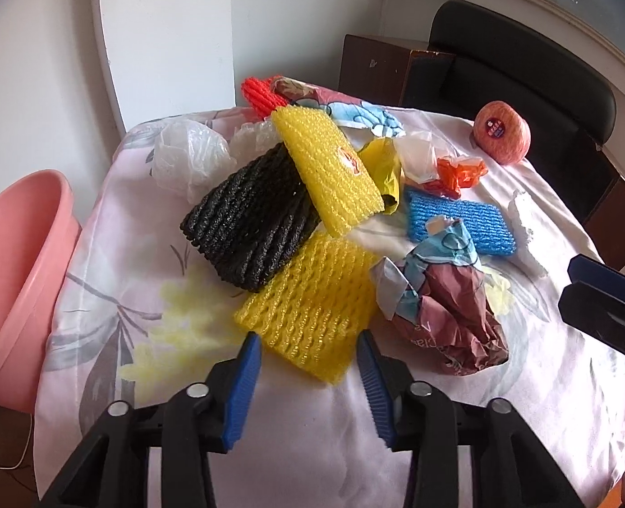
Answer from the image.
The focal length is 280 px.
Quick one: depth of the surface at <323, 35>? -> Depth: 89 centimeters.
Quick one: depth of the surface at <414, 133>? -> Depth: 20 centimeters.
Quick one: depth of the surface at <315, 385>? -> Depth: 12 centimeters.
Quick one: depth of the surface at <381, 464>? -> Depth: 10 centimeters.
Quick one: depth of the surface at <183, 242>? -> Depth: 17 centimeters.
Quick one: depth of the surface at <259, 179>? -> Depth: 15 centimeters.
